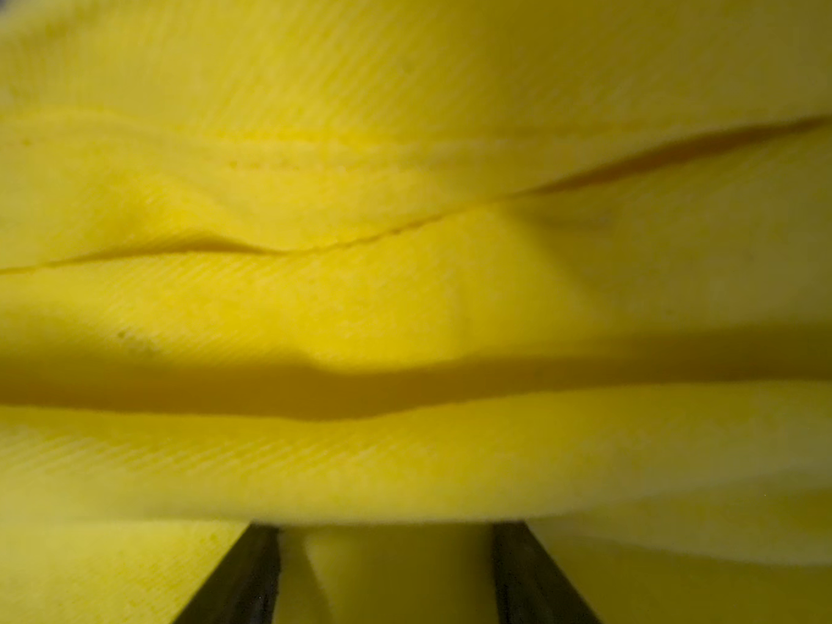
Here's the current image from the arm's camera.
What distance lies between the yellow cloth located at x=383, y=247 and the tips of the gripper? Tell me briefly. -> 6.4 centimetres in a straight line.
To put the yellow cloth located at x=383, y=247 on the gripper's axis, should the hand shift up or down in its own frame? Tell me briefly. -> Move the gripper up.
